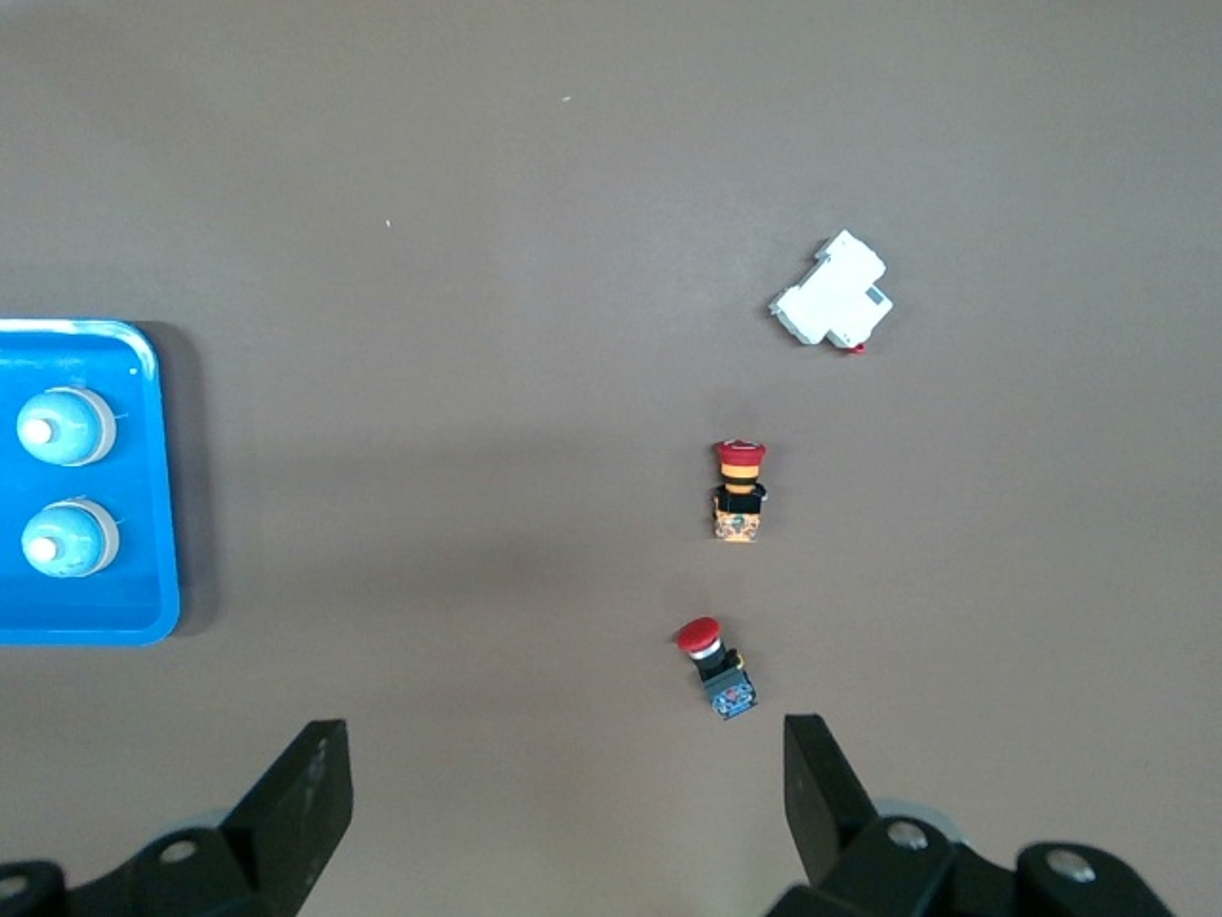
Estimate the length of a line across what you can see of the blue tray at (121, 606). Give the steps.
Physical size ≈ 26.6 cm
Edge pixels: (89, 319), (89, 644)
Apparent size = 644 − 319 = 325 px
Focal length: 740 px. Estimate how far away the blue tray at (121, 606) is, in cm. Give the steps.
Distance from the camera = focal length × physical size / apparent size = 740 × 26.6 / 325 = 60.6 cm
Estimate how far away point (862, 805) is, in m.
0.115
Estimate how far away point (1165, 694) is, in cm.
62.7
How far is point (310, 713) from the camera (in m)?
0.642
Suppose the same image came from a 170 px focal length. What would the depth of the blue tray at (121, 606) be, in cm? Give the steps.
Distance from the camera = focal length × physical size / apparent size = 170 × 26.6 / 325 = 13.9 cm
